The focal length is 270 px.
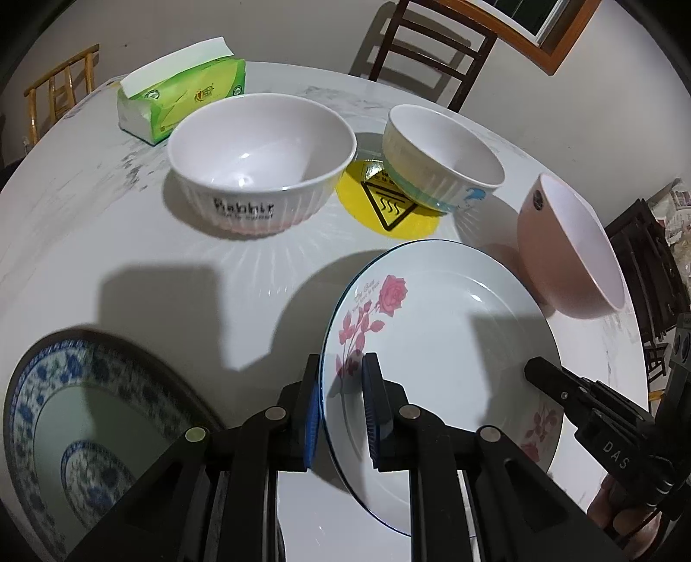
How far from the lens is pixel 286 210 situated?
130 mm

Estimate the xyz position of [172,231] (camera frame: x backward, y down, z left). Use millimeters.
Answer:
(-154, -43, 120)

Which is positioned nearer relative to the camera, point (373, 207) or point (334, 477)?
point (334, 477)

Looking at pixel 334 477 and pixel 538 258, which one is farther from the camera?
pixel 538 258

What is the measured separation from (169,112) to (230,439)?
271 millimetres

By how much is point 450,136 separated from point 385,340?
0.218 metres

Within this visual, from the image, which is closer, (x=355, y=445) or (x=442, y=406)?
(x=355, y=445)

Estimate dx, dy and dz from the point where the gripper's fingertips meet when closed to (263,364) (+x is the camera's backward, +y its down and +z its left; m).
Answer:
(-0.006, 0.003, 0.044)

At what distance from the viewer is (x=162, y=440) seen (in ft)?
0.317

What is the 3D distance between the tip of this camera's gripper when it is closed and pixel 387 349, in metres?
0.027

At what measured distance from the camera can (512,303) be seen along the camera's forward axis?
0.538 feet

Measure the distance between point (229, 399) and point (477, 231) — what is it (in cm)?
25.1

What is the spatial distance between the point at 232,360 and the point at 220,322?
0.023 meters

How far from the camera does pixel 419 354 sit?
0.150m

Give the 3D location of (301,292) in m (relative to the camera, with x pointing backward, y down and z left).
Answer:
(-0.160, -0.001, 0.026)

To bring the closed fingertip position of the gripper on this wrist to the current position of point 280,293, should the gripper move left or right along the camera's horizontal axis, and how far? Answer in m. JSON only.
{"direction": "left", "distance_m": 0.038}

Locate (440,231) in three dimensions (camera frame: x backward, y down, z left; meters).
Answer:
(-0.217, -0.055, -0.084)

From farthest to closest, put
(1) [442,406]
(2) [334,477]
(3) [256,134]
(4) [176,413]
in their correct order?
(3) [256,134] → (1) [442,406] → (2) [334,477] → (4) [176,413]

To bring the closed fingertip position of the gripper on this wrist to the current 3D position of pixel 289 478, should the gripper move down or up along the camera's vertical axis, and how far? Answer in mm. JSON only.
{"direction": "down", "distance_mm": 62}

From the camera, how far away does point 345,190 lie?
208 millimetres

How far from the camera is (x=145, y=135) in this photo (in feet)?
0.575

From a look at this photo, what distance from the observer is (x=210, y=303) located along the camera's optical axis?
0.467 feet

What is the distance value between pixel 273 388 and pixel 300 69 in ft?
1.550

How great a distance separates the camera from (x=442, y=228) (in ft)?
0.718

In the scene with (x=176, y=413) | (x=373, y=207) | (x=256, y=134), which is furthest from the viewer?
(x=373, y=207)

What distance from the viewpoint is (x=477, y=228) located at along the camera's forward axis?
0.235 metres

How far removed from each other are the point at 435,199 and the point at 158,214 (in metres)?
0.212
